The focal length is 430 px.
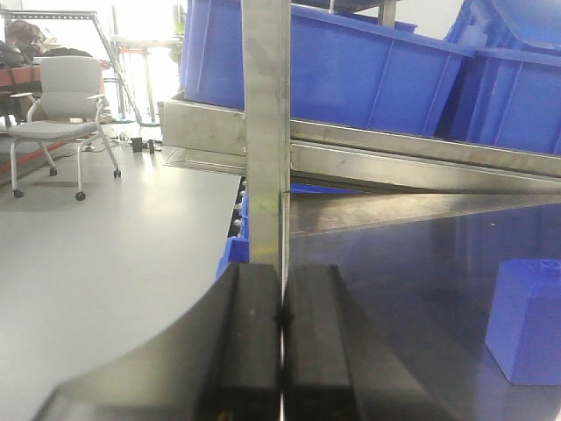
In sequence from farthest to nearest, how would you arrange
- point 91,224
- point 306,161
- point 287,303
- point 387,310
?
point 91,224
point 306,161
point 387,310
point 287,303

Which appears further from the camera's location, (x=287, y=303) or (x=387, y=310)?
(x=387, y=310)

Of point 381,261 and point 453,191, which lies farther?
point 453,191

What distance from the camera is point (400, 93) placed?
0.710 metres

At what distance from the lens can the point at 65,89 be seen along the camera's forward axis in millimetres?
2779

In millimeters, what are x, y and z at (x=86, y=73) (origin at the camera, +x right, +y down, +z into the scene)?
(-1200, -768, 2820)

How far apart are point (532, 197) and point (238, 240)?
63.5cm

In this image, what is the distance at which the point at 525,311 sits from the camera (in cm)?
26.7

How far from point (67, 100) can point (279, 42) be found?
261.5 centimetres

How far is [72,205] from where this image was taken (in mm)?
2505

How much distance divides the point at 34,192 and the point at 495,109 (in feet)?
9.000

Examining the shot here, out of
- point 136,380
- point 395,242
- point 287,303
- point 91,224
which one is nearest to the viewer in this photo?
point 136,380

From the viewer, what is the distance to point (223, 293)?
98 mm

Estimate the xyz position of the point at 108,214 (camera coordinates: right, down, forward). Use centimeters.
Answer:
(-89.9, 12.3, 239.0)

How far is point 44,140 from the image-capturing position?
2.582 meters

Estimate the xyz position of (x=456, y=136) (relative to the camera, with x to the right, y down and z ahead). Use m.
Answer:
(0.318, -0.096, 0.754)

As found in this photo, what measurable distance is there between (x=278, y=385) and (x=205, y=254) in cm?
191.1

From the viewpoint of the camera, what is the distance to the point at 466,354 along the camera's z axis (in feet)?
1.014

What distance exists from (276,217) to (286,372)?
1.810 feet

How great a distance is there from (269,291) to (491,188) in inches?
25.47

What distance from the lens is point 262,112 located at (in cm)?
58.3

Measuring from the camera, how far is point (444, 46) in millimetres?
684

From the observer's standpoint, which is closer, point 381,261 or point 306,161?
point 381,261
